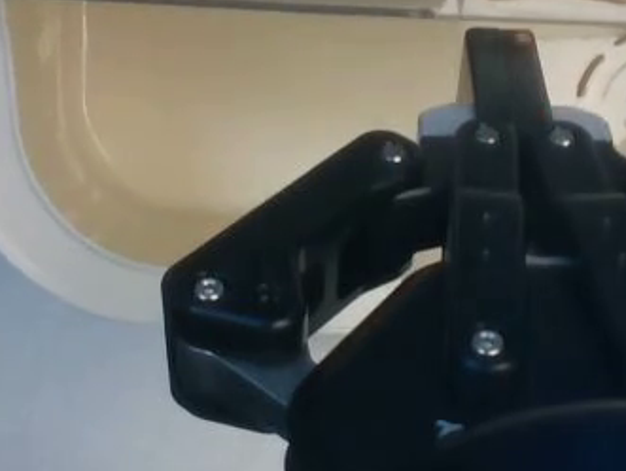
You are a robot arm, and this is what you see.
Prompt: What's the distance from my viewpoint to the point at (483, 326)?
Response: Close to 137 mm.

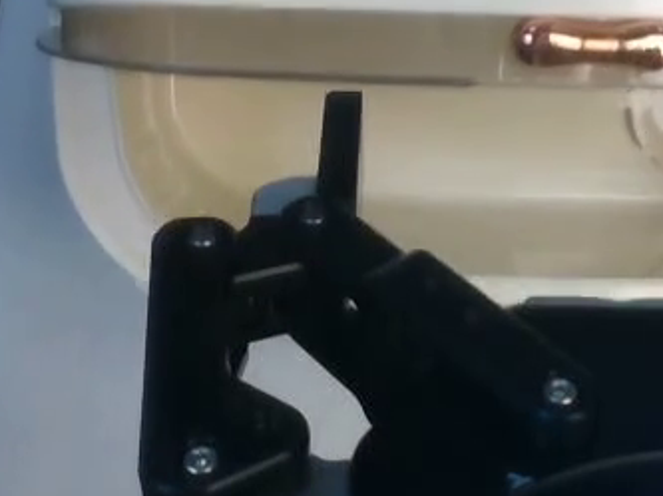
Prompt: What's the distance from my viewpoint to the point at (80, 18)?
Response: Close to 349 mm.

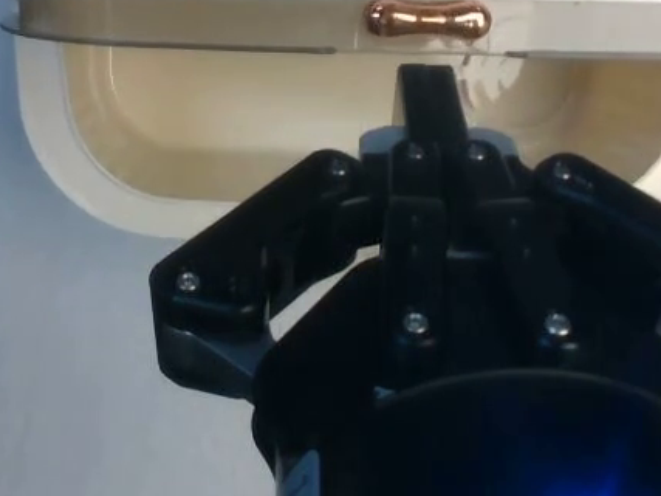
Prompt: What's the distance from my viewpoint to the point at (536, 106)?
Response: Close to 618 mm.

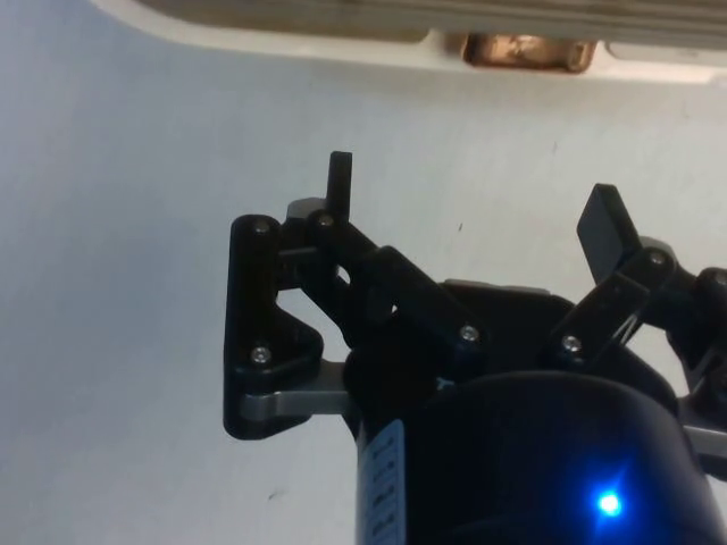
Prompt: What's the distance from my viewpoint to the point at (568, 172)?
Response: Close to 415 mm.

